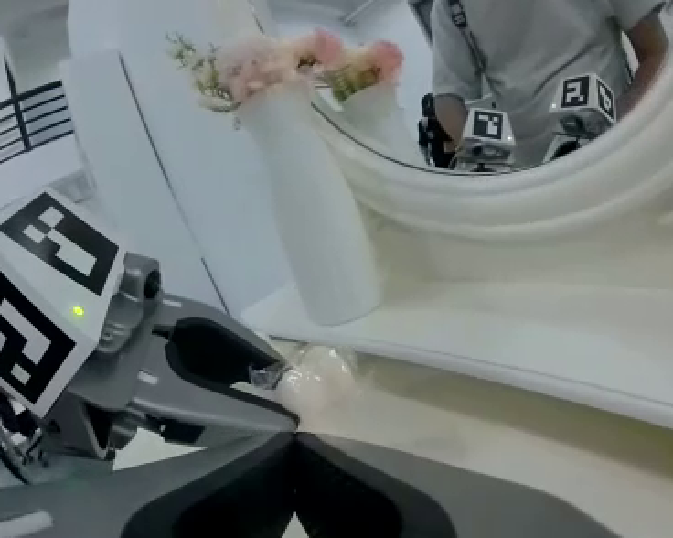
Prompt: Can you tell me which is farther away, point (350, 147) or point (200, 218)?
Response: Point (200, 218) is further.

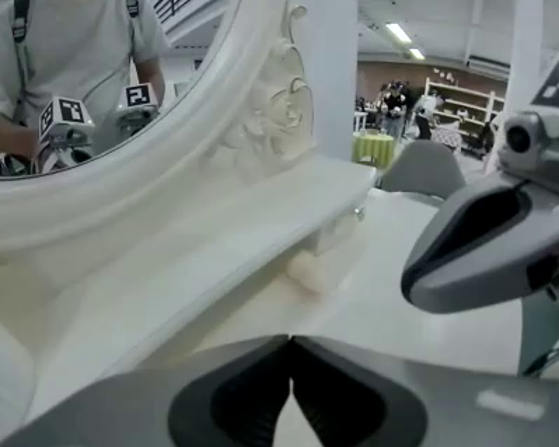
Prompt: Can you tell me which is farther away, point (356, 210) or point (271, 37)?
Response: Point (356, 210) is further.

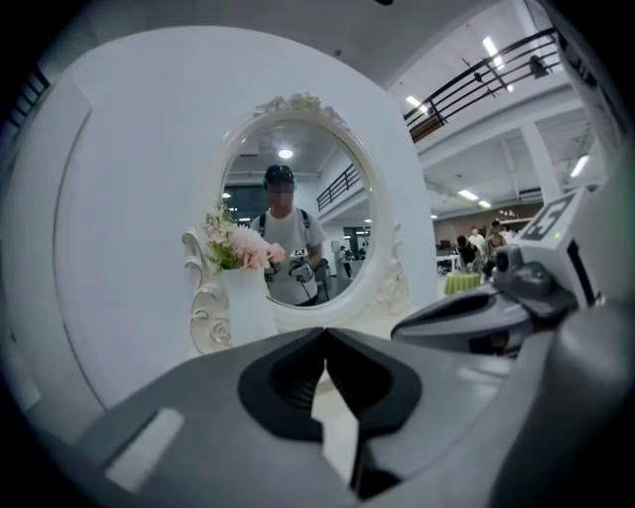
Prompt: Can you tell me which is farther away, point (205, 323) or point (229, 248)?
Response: Point (205, 323) is further.

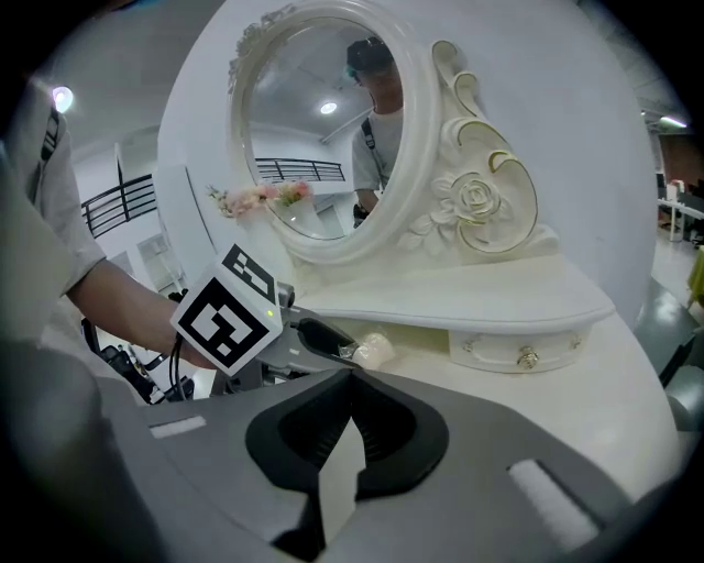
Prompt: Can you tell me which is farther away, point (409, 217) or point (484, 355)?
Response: Point (409, 217) is further.

